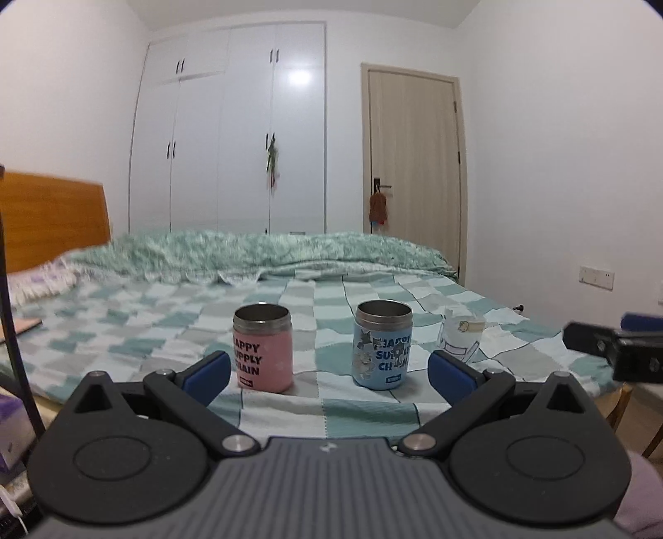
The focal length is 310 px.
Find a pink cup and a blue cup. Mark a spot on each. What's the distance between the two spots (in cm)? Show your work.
Pink cup: at (263, 348), depth ≈ 37.0 cm
Blue cup: at (383, 345), depth ≈ 38.4 cm
Difference in the image plane ≈ 15.0 cm
Depth difference = 38.4 − 37.0 = 1.4 cm
Distance = √(difference in the image plane² + depth difference²) = √(15.0² + 1.4²) = 15.1 cm
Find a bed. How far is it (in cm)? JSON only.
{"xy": [124, 307], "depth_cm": 75.6}
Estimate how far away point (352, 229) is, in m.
2.40
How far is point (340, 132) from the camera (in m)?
2.27
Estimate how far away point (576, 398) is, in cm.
6.7
